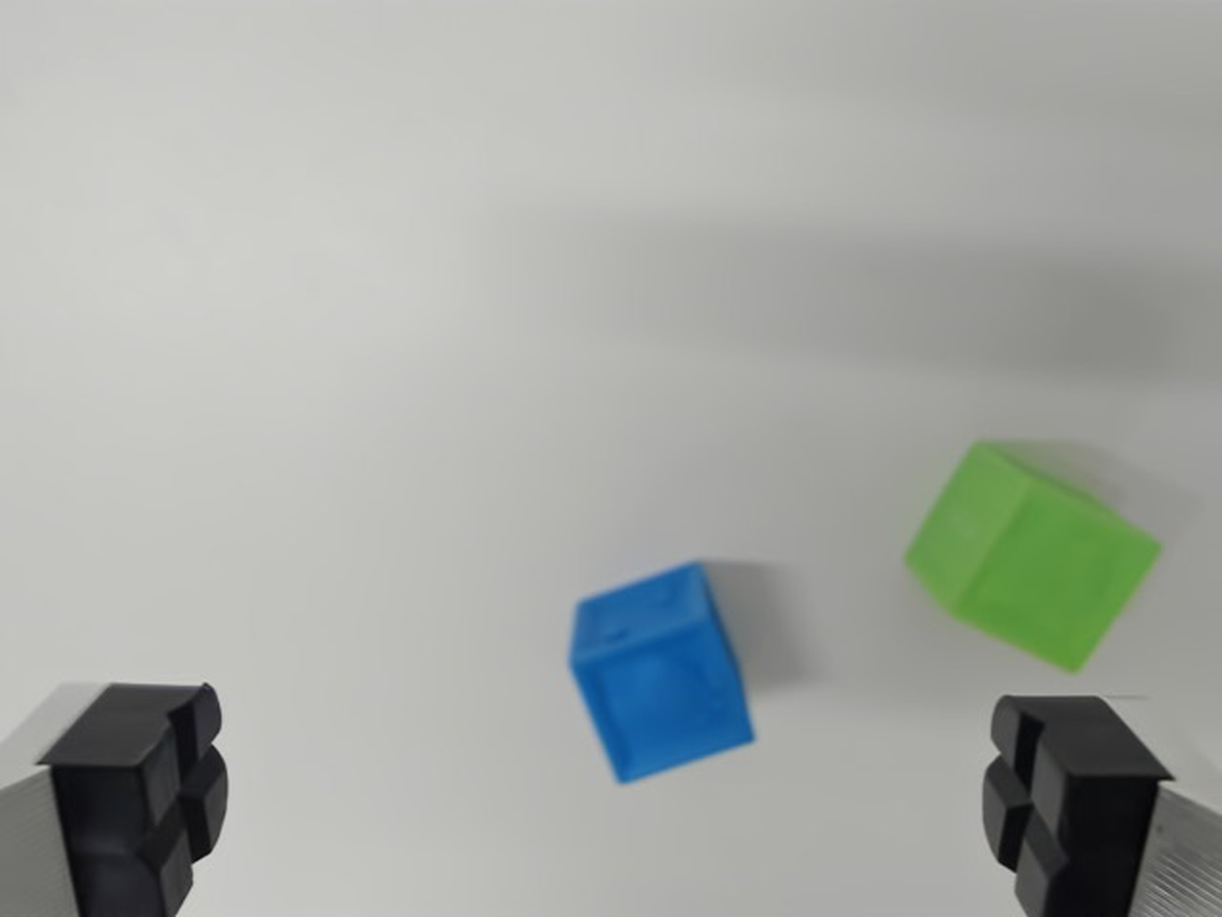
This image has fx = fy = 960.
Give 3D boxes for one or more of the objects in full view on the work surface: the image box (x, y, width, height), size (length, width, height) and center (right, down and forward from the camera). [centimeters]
1. green cube: [907, 443, 254, 228]; [5.9, 5.6, 5.2]; [15.1, 3.3, 35.8] cm
2. blue cube: [571, 564, 183, 217]; [5.5, 5.5, 5.4]; [2.0, 7.8, 37.2] cm

